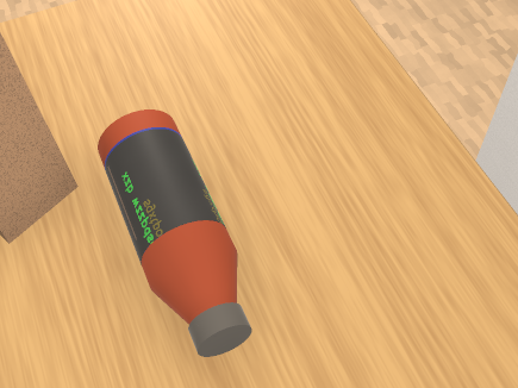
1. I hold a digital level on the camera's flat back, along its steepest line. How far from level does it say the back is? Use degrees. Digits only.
33
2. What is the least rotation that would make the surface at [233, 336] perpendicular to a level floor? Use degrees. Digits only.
0
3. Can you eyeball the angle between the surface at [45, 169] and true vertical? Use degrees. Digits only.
13
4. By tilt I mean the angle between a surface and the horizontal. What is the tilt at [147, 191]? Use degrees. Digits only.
22
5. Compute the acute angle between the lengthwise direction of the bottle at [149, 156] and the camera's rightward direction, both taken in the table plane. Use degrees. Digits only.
66
